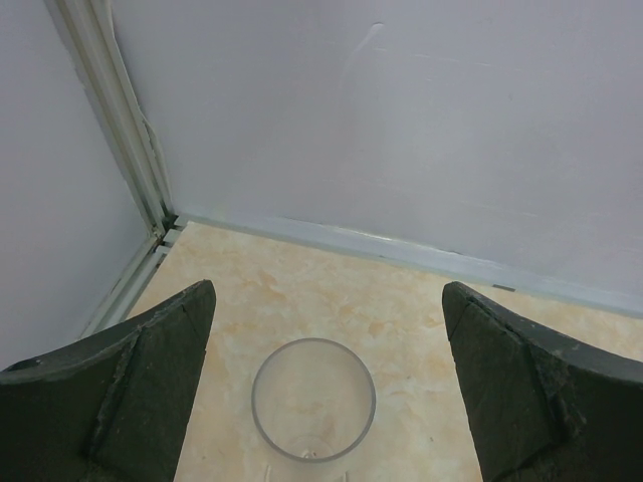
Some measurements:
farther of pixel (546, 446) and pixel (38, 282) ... pixel (38, 282)
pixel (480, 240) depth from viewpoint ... 0.465 m
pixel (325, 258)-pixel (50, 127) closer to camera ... pixel (50, 127)
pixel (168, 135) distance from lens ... 0.457 m
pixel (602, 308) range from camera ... 0.455 m
